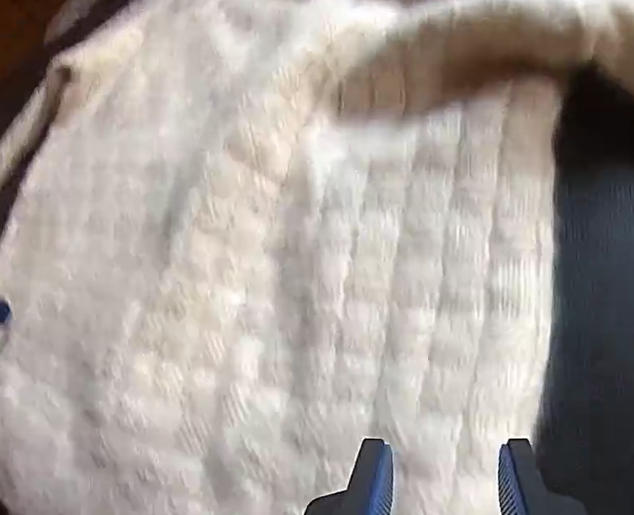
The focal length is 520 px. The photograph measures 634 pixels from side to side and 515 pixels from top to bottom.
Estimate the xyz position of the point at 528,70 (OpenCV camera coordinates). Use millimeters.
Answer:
(92, -88, 213)

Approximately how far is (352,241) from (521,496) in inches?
5.10

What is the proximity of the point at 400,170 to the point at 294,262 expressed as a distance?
0.193 feet

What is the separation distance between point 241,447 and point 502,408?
0.098 meters

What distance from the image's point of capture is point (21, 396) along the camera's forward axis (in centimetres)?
25.4

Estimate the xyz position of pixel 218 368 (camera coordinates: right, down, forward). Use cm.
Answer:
(-4.2, 4.4, 20.8)

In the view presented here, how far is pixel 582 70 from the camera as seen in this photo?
0.730 ft

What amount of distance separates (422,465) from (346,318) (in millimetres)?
61

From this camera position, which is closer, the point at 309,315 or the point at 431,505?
the point at 431,505

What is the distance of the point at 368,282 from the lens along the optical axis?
0.195 metres

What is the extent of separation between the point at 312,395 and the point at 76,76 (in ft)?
1.152

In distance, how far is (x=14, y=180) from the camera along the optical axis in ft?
1.595

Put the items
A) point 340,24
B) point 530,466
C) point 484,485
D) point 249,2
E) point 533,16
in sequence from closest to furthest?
point 530,466, point 484,485, point 533,16, point 340,24, point 249,2

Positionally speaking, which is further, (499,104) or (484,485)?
(499,104)

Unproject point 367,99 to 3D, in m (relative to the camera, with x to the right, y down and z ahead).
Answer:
(0.022, -0.076, 0.241)

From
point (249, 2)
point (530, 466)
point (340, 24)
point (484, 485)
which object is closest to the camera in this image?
point (530, 466)

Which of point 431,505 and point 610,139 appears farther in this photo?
point 610,139

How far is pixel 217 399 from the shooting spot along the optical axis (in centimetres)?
20.1

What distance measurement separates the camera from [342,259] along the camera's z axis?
203 millimetres

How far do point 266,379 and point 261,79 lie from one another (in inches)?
6.04

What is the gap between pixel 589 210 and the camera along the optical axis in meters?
0.190

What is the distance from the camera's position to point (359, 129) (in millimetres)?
238

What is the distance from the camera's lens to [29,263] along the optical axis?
0.323 m
